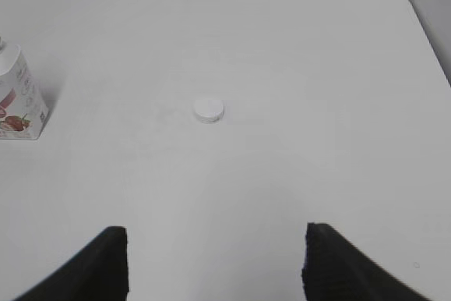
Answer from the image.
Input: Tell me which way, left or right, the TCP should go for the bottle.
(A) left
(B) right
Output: A
